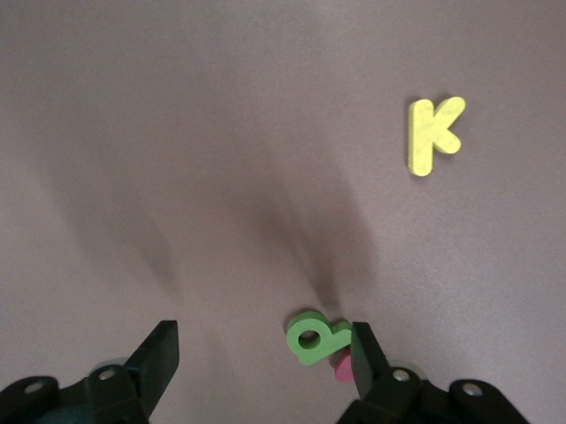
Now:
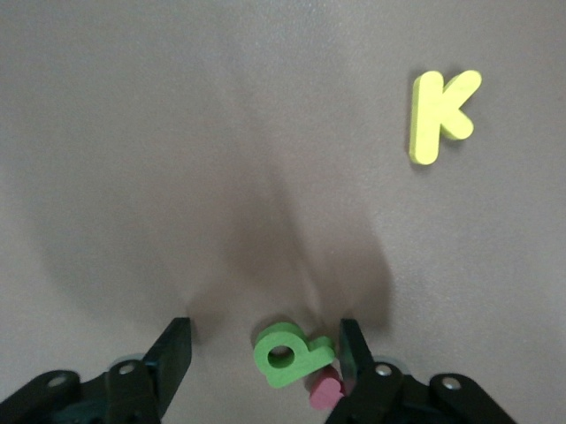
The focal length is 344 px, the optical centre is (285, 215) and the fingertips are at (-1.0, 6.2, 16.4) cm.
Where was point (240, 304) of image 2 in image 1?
[270, 295]
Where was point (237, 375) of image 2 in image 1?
[272, 355]
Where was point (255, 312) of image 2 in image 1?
[285, 302]
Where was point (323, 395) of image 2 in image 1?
[345, 370]
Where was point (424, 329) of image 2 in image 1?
[428, 311]
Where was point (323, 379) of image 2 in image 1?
[345, 357]
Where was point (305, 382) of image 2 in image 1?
[330, 360]
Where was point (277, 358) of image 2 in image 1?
[306, 340]
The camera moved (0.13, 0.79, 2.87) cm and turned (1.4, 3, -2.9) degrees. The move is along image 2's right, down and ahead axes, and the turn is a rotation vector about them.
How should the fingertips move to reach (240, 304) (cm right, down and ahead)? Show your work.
In image 1: (270, 295)
Lens distortion: small
Without the rotation = (270, 295) rotated by (-1.4, -3, 2.9) degrees = (247, 303)
Disparity in x = 247 − 240 = 7 px, too small to triangulate
Depth by eye ≈ 14.7 cm
Right of the camera = (x − centre x) × depth ÷ focal length = (240 − 285) × 14.7 ÷ 344 = -1.9 cm
Down from the camera = (y − centre y) × depth ÷ focal length = (304 − 215) × 14.7 ÷ 344 = 3.8 cm
From the fingertips = (right, down, depth) − fingertips = (-1.9, 3.8, 14.7) − (-1.0, 6.2, 16.4) = (-0.9, -2.4, -1.7) cm
Would the fingertips close on that exact spot? no
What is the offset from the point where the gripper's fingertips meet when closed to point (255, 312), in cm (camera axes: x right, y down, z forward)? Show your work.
In image 1: (285, 302)
Lens distortion: small
Without the rotation = (285, 302) rotated by (-1.4, -3, 2.9) degrees = (262, 311)
Disparity in x = 262 − 255 = 7 px, too small to triangulate
Depth by eye ≈ 14.8 cm
Right of the camera = (x − centre x) × depth ÷ focal length = (255 − 285) × 14.8 ÷ 344 = -1.3 cm
Down from the camera = (y − centre y) × depth ÷ focal length = (312 − 215) × 14.8 ÷ 344 = 4.2 cm
From the fingertips = (right, down, depth) − fingertips = (-1.3, 4.2, 14.8) − (-1.0, 6.2, 16.4) = (-0.3, -2.0, -1.6) cm
Would the fingertips close on that exact spot? no
